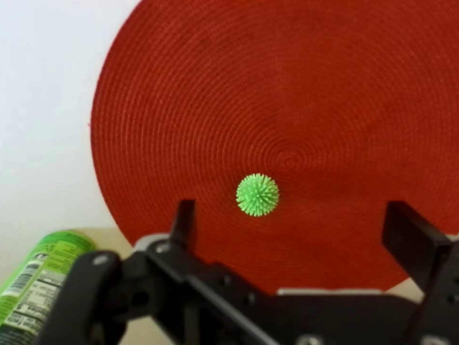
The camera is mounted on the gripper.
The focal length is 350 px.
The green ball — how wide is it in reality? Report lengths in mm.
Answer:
The green ball is approximately 38 mm in width.
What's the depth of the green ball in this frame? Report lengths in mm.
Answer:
The distance between the camera and the green ball comes out to 310 mm.
